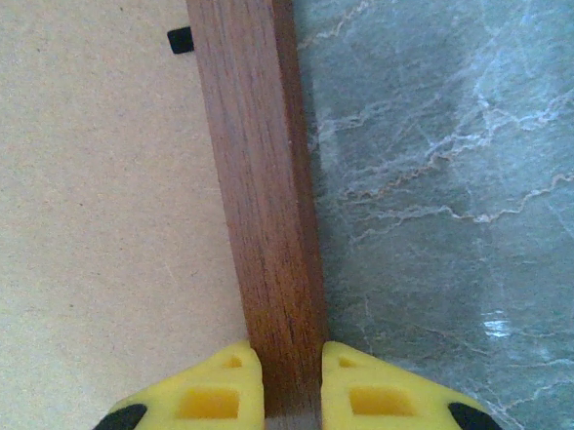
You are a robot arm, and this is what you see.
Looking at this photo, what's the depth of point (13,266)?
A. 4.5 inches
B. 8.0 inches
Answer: A. 4.5 inches
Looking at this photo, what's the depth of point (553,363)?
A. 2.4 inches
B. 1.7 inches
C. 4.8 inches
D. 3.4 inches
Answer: D. 3.4 inches
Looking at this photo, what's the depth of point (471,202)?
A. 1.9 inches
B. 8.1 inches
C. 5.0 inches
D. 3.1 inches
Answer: D. 3.1 inches
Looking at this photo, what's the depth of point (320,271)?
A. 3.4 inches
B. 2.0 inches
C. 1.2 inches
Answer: A. 3.4 inches
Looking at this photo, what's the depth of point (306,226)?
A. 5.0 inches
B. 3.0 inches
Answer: B. 3.0 inches
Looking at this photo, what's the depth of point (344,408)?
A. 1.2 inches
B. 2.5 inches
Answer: B. 2.5 inches
